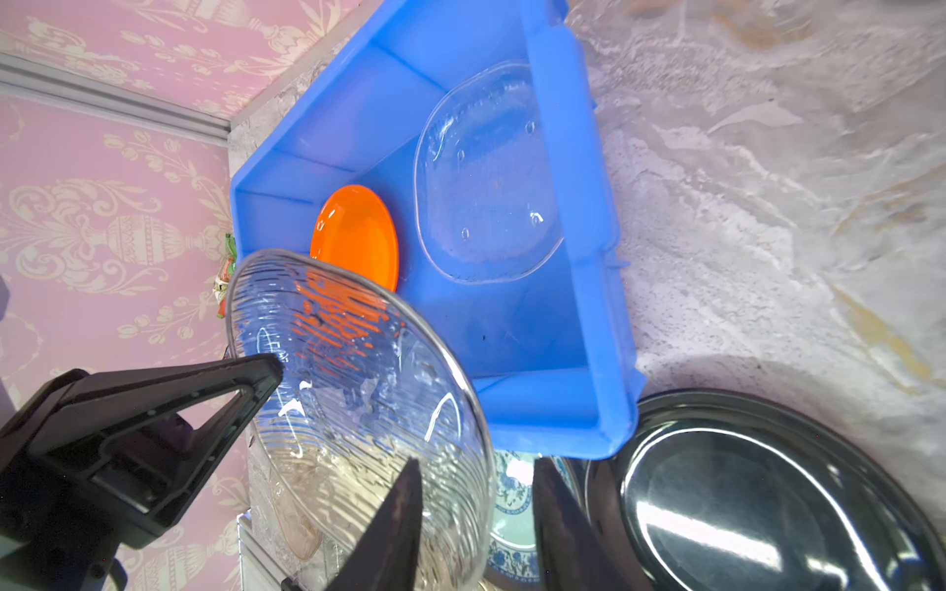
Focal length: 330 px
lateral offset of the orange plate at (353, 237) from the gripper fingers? 0.131 m left.
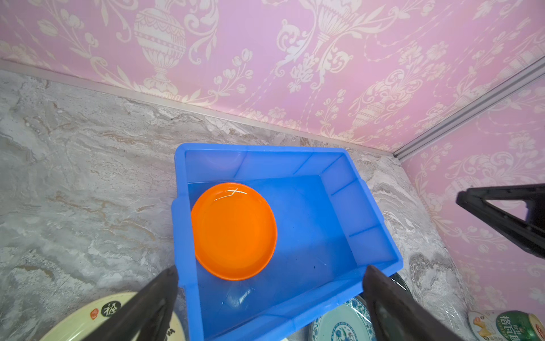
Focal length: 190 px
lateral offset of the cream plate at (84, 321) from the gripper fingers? 0.203 m left.
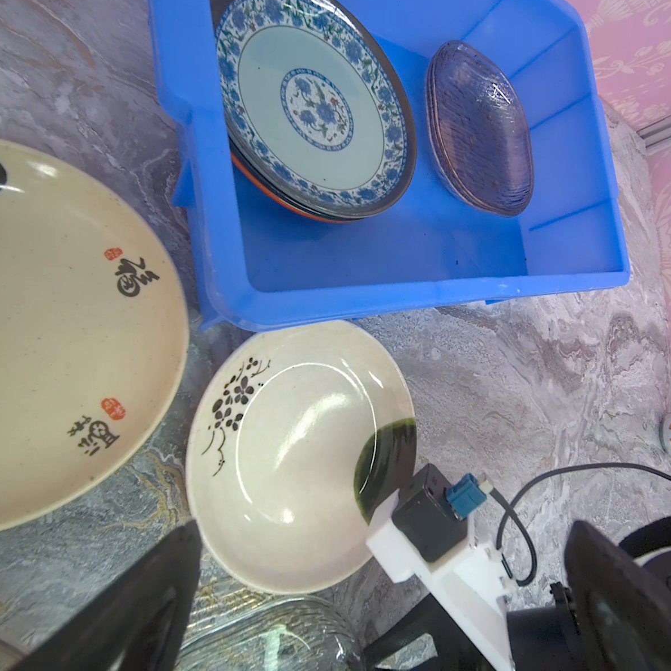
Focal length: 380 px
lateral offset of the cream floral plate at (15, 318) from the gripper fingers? 0.163 m left.
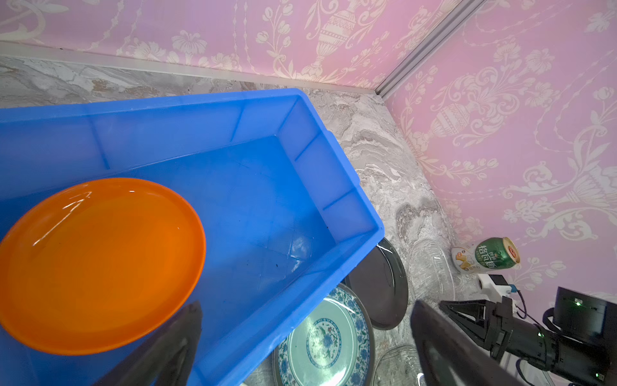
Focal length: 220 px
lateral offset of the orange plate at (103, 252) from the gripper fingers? 0.192 m left.
